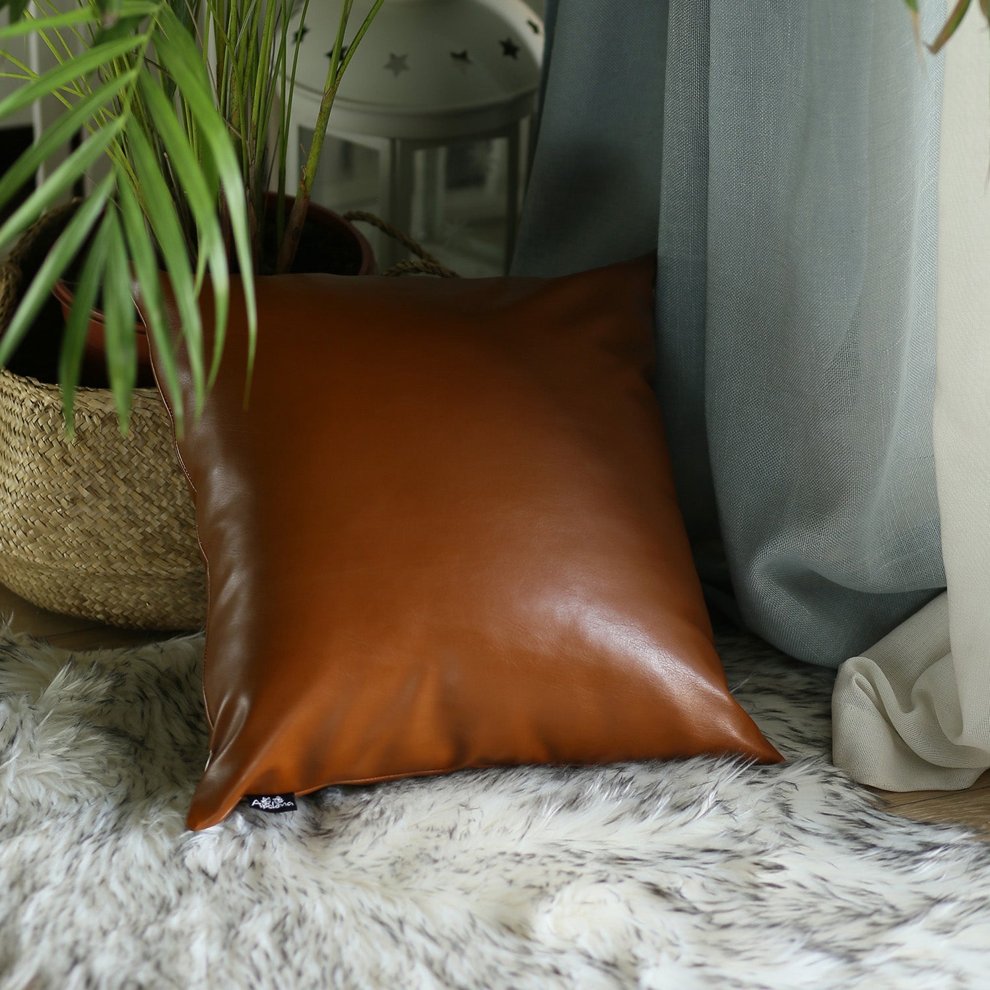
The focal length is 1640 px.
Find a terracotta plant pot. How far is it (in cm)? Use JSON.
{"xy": [314, 231], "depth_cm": 148.0}
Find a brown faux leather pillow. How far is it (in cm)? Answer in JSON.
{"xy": [443, 538], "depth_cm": 113.4}
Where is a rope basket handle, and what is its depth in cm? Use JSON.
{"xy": [407, 243], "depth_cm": 148.0}
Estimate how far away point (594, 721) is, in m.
1.147
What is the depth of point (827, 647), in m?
1.315
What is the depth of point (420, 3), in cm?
157.9
